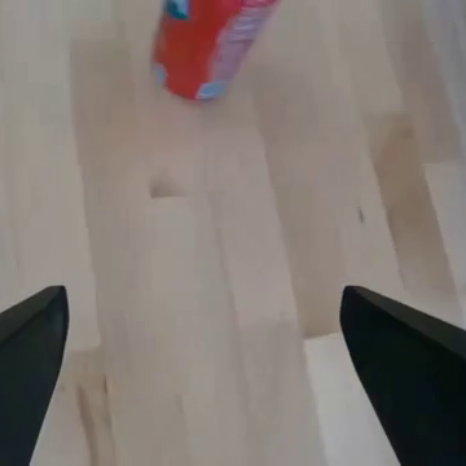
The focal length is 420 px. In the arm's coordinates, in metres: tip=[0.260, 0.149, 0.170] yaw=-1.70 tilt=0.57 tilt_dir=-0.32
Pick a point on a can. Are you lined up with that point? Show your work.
Can: at (205, 47)
Where the gripper would land: (157, 313)
Gap right in the picture ≈ 0.022 m
Gap up in the picture ≈ 0.162 m
Picture right, in the arm's axes = (cos(yaw), sin(yaw)) = (cos(-1.70), sin(-1.70)) = (-0.129, -0.992)
Picture up, in the arm's axes = (-sin(yaw), cos(yaw)) = (0.992, -0.129)
Move = gap right * picture right + gap up * picture up = 0.022 * (-0.129, -0.992) + 0.162 * (0.992, -0.129) = (0.158, -0.043) m
Goal = tip + move = (0.260, 0.149) + (0.158, -0.043) = (0.418, 0.106) m
Distance to move = sqrt(0.158^2 + (-0.043)^2) = 0.164 m
Lined up (within 0.02 m)? 0.164 >= 0.02, so no
